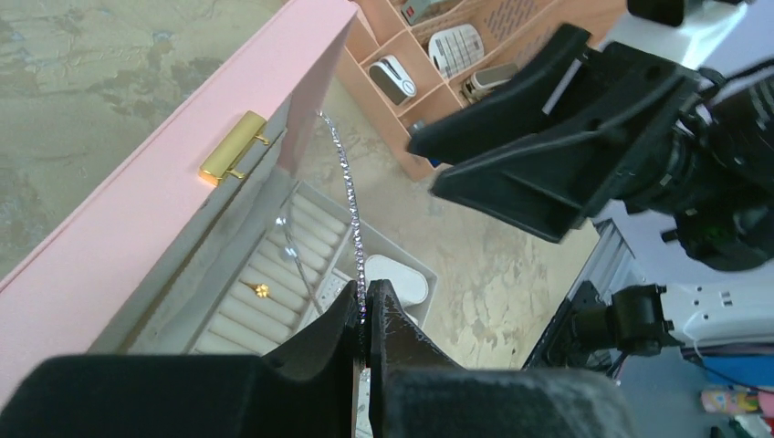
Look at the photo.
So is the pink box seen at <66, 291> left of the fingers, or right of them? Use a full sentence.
To grasp the pink box seen at <66, 291>, the jaws have to slide left.
